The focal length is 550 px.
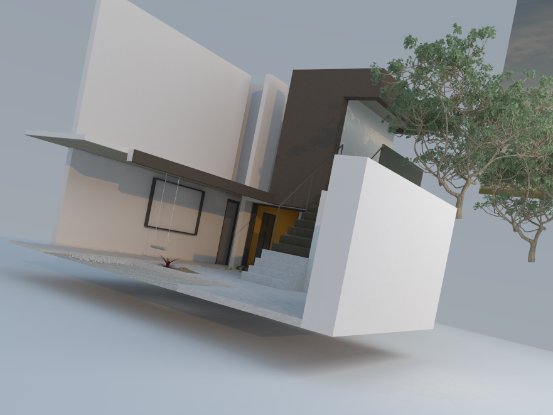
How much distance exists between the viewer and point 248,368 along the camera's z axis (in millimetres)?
7138

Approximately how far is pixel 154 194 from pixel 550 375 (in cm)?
1029

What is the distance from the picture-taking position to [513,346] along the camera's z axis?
638 inches

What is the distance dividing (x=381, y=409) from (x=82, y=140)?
7.35 m

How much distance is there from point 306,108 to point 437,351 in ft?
23.7

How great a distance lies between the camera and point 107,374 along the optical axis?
5.69m

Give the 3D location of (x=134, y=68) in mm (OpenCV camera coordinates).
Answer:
(-3396, -3310, 13479)

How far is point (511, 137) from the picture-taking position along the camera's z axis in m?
11.3

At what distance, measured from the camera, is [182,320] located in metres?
9.80

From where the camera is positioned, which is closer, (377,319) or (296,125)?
(377,319)

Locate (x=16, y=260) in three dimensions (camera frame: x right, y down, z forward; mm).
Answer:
(-6541, 1325, 13851)

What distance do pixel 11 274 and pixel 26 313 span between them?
3.89 m

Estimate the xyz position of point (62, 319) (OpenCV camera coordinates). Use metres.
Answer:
(-3.12, 1.63, 7.97)

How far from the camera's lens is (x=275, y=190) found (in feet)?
50.6

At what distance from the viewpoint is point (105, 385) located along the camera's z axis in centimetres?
533

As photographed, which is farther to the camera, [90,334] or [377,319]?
[377,319]

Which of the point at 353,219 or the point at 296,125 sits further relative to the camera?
the point at 296,125

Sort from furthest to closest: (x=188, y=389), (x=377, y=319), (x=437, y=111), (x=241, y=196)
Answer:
(x=241, y=196), (x=437, y=111), (x=377, y=319), (x=188, y=389)

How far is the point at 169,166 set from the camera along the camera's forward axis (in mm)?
12091

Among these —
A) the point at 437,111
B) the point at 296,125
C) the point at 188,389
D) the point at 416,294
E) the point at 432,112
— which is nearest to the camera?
the point at 188,389

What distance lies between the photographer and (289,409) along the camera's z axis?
5707 millimetres

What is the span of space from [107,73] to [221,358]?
809cm

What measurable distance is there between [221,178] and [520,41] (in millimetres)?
17488
